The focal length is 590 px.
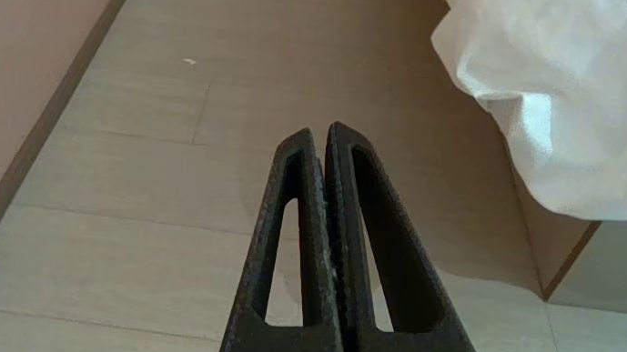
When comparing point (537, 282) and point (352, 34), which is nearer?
point (537, 282)

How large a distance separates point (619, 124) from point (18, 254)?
2.642 ft

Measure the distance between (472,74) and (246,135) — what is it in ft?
2.007

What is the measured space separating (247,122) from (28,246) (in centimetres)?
46.2

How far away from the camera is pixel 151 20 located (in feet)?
4.453

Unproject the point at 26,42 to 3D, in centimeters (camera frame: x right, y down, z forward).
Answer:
(-47.0, -21.9, 93.6)

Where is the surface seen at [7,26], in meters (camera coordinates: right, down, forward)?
(-0.463, -0.226, 0.863)

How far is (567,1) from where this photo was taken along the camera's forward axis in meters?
0.526

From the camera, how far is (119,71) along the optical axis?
3.971ft

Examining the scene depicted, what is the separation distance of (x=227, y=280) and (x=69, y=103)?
51.7 cm

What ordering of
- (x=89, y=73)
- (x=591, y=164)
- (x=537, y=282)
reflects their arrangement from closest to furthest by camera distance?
1. (x=591, y=164)
2. (x=537, y=282)
3. (x=89, y=73)

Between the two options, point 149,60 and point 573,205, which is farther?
point 149,60

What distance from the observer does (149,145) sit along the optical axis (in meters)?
1.072

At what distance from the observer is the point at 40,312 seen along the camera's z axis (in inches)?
31.83

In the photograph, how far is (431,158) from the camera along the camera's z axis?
3.754ft

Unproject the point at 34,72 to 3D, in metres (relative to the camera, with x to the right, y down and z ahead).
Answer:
(-0.475, -0.176, 0.973)

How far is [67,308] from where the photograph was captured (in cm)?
82.0

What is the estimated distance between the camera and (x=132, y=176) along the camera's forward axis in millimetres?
1011

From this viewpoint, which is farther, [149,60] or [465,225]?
[149,60]

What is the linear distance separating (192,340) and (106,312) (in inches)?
5.18

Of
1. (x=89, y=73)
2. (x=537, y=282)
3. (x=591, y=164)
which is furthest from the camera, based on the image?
(x=89, y=73)

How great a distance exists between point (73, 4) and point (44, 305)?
59.6cm

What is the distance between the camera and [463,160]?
1.152m
